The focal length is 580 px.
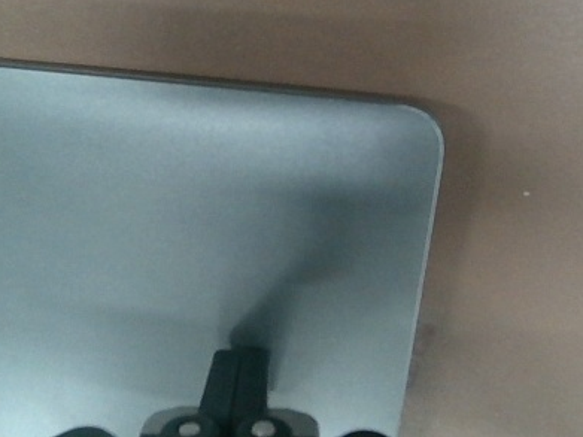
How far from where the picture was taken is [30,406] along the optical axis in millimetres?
189

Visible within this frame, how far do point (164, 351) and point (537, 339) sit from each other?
0.101 meters

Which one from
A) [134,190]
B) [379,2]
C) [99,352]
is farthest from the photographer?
[99,352]

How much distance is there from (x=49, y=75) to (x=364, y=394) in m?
0.117

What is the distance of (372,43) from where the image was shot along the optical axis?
0.423 feet

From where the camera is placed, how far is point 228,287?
154 mm

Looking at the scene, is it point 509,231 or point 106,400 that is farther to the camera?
point 106,400

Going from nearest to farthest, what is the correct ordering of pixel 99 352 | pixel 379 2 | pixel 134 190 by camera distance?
pixel 379 2, pixel 134 190, pixel 99 352

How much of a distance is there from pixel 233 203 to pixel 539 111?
74 mm

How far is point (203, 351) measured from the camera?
0.164 m

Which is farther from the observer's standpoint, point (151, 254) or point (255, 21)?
point (151, 254)

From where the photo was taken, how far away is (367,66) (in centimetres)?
13.1

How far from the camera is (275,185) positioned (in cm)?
13.9

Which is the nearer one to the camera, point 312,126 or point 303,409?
point 312,126

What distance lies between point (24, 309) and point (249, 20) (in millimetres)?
110

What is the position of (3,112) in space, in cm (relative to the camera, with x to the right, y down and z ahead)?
(-7.5, -2.8, 14.7)

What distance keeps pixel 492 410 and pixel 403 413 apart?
0.024 m

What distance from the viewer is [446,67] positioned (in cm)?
12.8

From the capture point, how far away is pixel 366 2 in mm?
125

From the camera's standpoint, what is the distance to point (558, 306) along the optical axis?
147mm

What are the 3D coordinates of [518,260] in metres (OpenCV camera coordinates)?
(0.056, 0.010, 0.144)

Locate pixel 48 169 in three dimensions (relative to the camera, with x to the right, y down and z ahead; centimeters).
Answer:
(-6.5, -1.3, 15.1)
